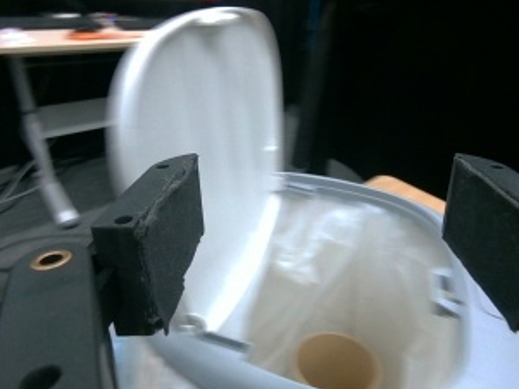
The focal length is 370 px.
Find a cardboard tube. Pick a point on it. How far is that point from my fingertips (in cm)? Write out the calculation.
Where the fingertips would meet: at (332, 210), depth ~ 11.2 cm
Cardboard tube: at (338, 364), depth ~ 32.3 cm
Forward = object depth - fingertip depth = 32.3 - 11.2 = 21.1 cm
Right of the fingertips ~ 2.6 cm
Down from the fingertips ~ 14.6 cm
Distance = sqrt(forward**2 + right**2 + down**2) = sqrt(21.1**2 + 2.6**2 + 14.6**2) = 25.8 cm
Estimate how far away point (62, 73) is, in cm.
171.9
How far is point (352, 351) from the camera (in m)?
0.326
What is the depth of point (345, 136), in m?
1.715
